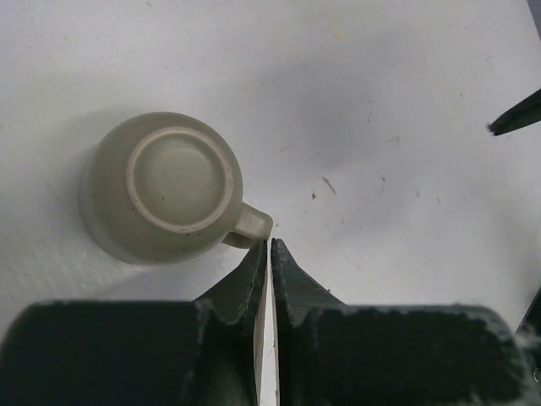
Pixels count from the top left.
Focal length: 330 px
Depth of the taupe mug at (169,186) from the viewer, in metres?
0.122 m
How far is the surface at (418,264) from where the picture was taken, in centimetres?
26.9 cm
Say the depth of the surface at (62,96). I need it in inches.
6.0 in
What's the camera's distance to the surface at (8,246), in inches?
5.3 in
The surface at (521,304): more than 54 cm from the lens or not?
No
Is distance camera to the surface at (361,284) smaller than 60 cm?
Yes
